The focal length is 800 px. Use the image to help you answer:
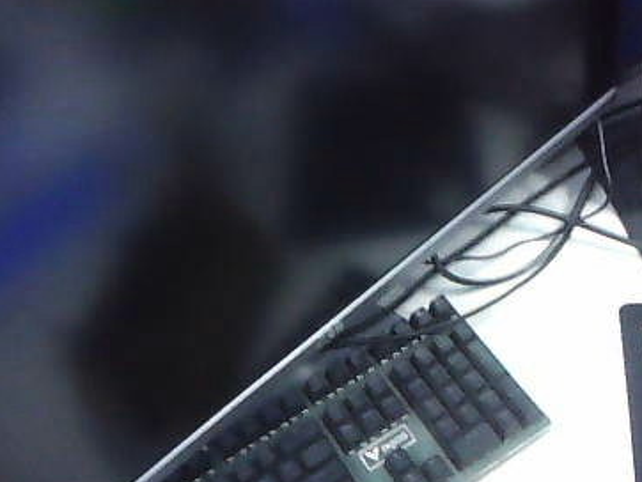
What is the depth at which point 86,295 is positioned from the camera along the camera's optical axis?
391 mm

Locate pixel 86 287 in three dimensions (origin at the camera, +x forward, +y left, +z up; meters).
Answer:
(0.390, 0.114, -0.023)

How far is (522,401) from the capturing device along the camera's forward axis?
593 mm

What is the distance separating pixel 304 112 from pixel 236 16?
0.073 meters

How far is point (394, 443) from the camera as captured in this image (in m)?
0.594

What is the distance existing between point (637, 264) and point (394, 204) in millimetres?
293

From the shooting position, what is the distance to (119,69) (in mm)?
341

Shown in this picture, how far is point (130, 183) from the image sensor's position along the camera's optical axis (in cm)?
37.4

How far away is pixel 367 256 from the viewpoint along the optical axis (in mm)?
533

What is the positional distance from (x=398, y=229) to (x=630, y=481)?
0.253 metres

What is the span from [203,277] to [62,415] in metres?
0.102

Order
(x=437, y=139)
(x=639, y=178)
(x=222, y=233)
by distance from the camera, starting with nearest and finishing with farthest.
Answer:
(x=222, y=233)
(x=437, y=139)
(x=639, y=178)

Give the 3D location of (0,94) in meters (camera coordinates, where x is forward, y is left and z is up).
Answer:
(0.313, 0.124, 0.056)

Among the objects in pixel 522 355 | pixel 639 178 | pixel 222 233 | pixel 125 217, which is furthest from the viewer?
pixel 639 178

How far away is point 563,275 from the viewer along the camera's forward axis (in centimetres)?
71.1

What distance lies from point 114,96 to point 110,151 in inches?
1.03

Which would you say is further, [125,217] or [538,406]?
[538,406]

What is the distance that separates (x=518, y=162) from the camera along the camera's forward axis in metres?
0.599

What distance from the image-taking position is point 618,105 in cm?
78.5

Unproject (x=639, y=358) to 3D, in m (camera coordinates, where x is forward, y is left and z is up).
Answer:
(0.643, -0.254, -0.094)

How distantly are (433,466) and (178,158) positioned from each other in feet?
1.041

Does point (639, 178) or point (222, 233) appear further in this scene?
point (639, 178)

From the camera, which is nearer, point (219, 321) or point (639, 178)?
point (219, 321)
